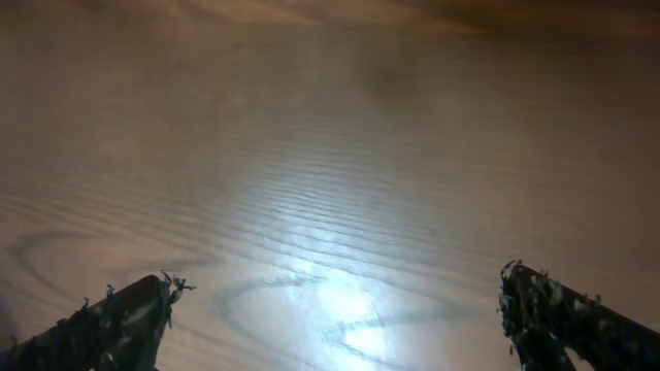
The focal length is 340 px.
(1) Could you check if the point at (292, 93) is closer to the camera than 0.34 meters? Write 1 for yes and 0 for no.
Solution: 1
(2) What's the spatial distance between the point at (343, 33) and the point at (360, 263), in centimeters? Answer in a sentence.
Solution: The direct distance between the point at (343, 33) and the point at (360, 263) works out to 15.9 centimeters.
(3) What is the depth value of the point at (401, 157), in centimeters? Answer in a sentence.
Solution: Measured from the camera, the point at (401, 157) is 22.5 centimeters away.
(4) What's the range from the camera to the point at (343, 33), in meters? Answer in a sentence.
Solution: Along the camera's viewing axis, the point at (343, 33) is 0.218 meters out.
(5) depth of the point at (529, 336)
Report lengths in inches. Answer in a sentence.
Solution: Along the camera's viewing axis, the point at (529, 336) is 3.3 inches out.
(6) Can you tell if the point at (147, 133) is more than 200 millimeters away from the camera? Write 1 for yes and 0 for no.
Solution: 1
